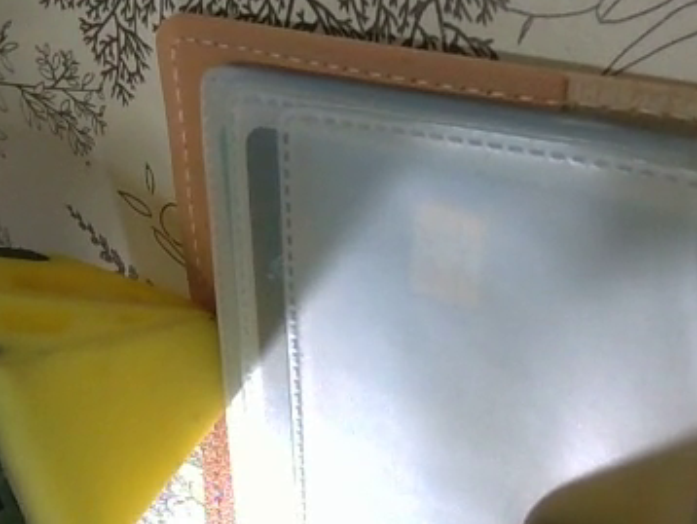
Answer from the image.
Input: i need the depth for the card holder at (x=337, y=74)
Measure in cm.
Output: Approximately 9.5 cm
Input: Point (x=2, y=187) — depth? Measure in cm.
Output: Approximately 15.1 cm
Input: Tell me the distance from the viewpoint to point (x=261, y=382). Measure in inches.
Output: Approximately 4.4 in
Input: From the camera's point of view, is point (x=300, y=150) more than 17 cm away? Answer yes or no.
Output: No
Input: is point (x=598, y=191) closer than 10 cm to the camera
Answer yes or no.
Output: Yes
